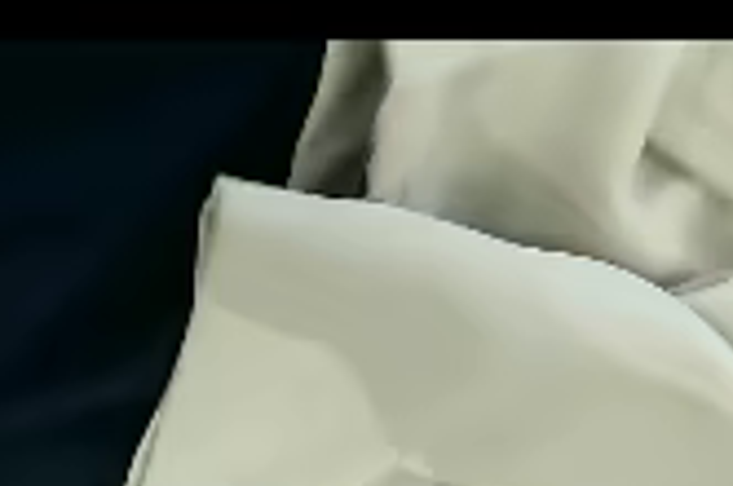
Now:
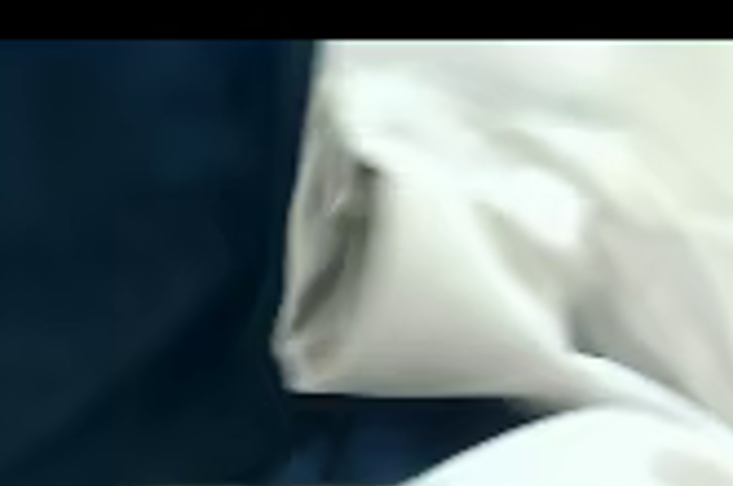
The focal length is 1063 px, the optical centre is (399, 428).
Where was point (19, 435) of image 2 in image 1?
[37, 298]
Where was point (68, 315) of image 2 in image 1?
[81, 146]
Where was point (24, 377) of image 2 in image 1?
[35, 228]
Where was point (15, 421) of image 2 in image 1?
[30, 283]
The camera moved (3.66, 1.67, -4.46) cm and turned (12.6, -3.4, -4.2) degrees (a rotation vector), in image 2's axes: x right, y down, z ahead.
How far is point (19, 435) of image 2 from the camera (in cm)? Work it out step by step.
Same point in image 1: (37, 298)
Lens distortion: small
Without the rotation = (37, 298) rotated by (-12.6, 3.4, 4.2) degrees = (110, 509)
Disparity in x = 110 - 19 = 91 px
Pixels from centre = 110 - 399 = -289 px
Depth = (focal length * move right - pixels from centre * move ahead) / disparity = (1063 * 3.66 - (-289) * (-4.46)) / 91 = (3890.58 - 1288.94) / 91 = 2601.64 / 91 = 28.6 cm
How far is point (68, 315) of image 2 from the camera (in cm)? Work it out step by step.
Same point in image 1: (81, 146)
Lens distortion: small
Without the rotation = (81, 146) rotated by (-12.6, 3.4, 4.2) degrees = (170, 369)
Disparity in x = 170 - 68 = 102 px
Pixels from centre = 170 - 399 = -229 px
Depth = (focal length * move right - pixels from centre * move ahead) / disparity = (1063 * 3.66 - (-229) * (-4.46)) / 102 = (3890.58 - 1021.34) / 102 = 2869.24 / 102 = 28.1 cm
